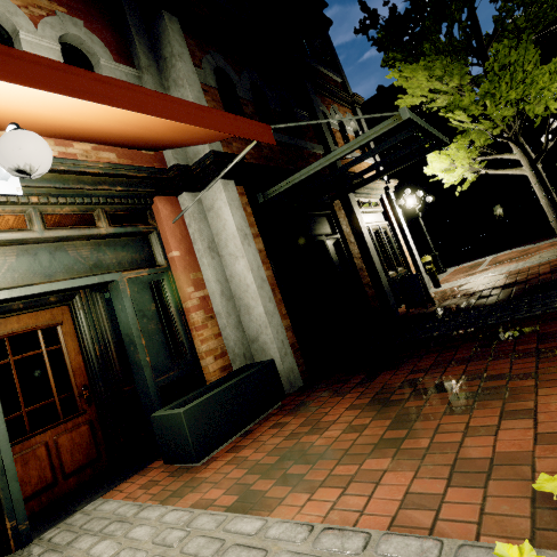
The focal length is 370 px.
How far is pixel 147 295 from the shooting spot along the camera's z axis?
15.2 ft

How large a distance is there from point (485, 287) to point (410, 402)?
580 cm

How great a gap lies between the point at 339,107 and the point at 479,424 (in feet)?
31.6

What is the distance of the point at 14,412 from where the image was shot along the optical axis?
4221mm

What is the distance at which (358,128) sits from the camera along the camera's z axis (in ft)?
35.5

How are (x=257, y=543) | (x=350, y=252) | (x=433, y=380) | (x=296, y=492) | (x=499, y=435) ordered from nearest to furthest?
(x=257, y=543)
(x=499, y=435)
(x=296, y=492)
(x=433, y=380)
(x=350, y=252)

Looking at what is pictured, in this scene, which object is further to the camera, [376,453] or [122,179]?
[122,179]

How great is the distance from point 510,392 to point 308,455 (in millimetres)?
1598

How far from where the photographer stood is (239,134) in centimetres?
339

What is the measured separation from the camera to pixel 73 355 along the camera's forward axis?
480cm

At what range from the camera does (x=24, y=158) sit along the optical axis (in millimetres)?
2191

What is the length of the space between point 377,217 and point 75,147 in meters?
7.95

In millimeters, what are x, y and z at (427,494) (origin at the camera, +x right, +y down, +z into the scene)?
(784, 1126, 2030)

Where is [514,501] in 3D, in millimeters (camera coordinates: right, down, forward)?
(1074, 1005, 1763)

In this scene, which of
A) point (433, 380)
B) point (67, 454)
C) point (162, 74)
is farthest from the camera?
point (162, 74)

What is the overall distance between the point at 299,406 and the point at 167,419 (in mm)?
1462

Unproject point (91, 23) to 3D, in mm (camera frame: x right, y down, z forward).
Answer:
(-2669, -3663, 4919)

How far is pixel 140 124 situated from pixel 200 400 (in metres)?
2.74

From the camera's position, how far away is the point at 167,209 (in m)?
5.01

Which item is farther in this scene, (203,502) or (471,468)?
(203,502)

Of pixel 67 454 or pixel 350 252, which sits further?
pixel 350 252

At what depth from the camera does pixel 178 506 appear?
2890mm

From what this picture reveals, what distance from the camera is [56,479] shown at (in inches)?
171
